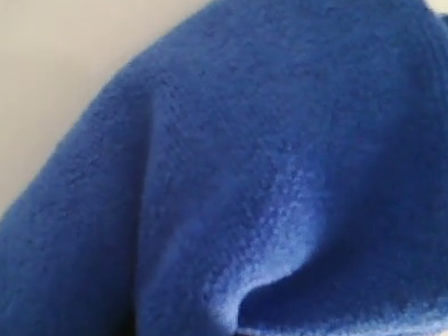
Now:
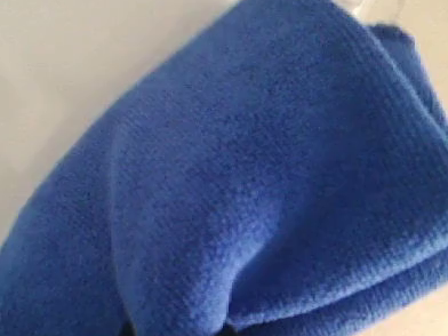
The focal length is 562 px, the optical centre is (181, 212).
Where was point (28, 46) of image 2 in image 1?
out of view
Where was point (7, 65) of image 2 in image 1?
out of view
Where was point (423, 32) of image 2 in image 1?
out of view
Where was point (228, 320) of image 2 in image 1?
moved
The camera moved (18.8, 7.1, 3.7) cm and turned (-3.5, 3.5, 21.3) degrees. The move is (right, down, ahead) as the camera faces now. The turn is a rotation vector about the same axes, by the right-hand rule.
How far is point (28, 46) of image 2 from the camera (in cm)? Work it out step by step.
Match in image 1: out of view, so can't triangulate
Depth by eye ≈ 14.9 cm
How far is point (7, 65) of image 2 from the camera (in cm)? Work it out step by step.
Match in image 1: out of view, so can't triangulate
Depth by eye ≈ 14.8 cm
